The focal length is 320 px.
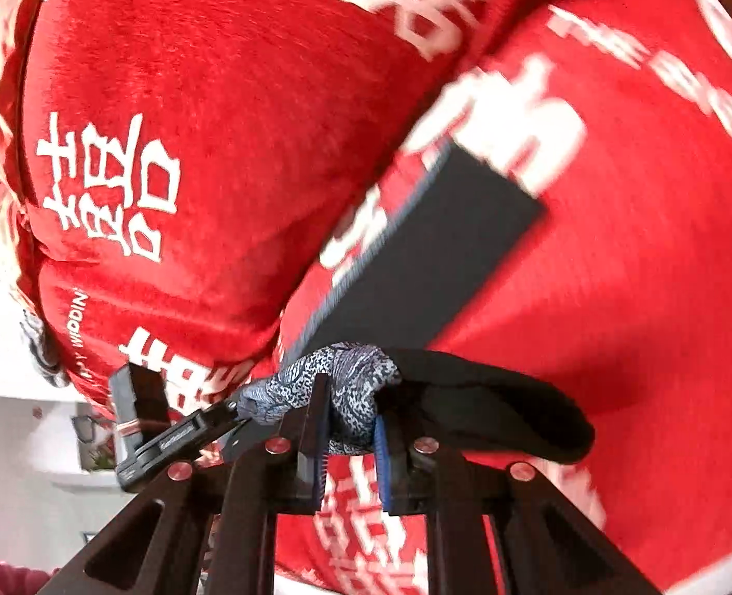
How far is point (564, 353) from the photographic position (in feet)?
0.566

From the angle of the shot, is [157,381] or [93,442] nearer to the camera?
[157,381]

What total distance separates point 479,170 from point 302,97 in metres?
0.176

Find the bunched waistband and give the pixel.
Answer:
[346, 391]

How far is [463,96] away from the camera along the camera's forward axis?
273 mm

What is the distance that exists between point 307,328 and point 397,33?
1.254 ft

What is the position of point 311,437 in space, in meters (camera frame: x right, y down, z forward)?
(-0.015, 0.040, 0.084)

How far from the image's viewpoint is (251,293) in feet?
1.530

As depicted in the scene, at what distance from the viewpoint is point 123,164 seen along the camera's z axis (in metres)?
0.288

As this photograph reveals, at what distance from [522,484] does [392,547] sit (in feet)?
0.958

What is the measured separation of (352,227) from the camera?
40.3cm

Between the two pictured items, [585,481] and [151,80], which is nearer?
[585,481]

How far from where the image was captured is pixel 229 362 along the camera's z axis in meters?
0.600

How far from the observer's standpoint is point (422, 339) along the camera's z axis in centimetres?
27.3

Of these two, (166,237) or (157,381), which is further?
(166,237)

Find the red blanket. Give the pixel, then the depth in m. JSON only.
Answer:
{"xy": [201, 106], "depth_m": 0.254}

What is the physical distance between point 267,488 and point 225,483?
0.047ft

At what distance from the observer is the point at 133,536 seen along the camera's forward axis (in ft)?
0.136

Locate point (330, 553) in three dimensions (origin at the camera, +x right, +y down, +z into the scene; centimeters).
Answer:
(-4.5, 36.5, 34.5)
